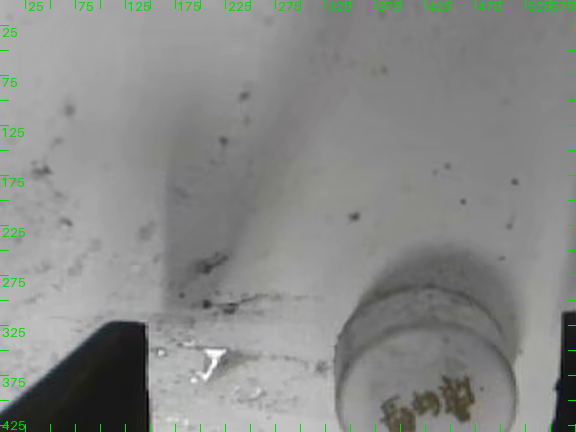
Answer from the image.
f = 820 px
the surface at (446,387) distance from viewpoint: 12.3cm
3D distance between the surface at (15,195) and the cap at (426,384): 6.9cm
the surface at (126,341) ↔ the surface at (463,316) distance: 5.0cm
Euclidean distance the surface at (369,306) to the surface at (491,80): 4.1cm
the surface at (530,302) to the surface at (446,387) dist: 2.0cm
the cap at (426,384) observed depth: 12.3cm
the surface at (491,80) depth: 11.8cm
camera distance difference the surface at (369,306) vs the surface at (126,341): 2.1cm
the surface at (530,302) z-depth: 13.0cm
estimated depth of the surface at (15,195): 13.2cm
